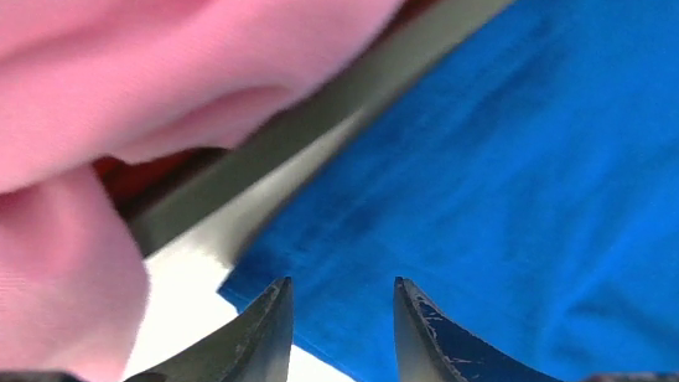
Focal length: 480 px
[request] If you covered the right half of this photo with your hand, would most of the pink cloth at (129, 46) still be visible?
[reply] yes
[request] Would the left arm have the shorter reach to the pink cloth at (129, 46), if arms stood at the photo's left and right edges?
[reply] yes
